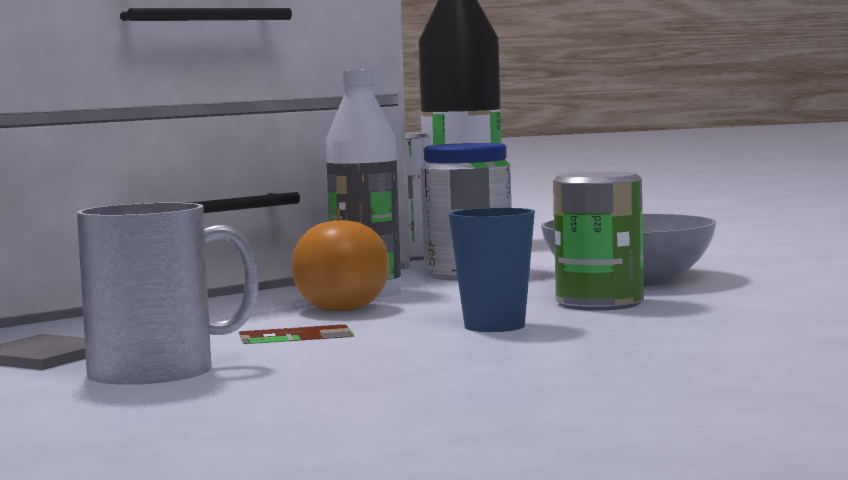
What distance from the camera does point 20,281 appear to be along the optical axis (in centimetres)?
122.1

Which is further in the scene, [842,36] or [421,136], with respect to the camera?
[842,36]

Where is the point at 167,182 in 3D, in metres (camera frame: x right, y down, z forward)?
(-0.227, -0.051, 1.302)

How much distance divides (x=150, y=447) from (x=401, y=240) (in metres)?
0.681

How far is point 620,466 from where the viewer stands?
0.748 meters

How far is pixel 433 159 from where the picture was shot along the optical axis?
1.403 m

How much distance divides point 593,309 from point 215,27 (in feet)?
1.396

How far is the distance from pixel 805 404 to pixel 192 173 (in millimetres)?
645

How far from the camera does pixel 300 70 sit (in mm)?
1384

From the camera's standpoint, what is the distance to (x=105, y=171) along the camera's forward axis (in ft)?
4.144

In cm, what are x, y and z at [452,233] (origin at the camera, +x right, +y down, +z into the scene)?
(2.2, -0.5, 113.8)

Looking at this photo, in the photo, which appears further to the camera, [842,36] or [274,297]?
[842,36]

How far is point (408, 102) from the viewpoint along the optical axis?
3957 mm

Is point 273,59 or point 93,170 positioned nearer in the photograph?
point 93,170

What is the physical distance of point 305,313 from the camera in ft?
4.092

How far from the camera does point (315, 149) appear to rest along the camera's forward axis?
140.1 cm

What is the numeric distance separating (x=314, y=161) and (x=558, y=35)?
2.725 metres
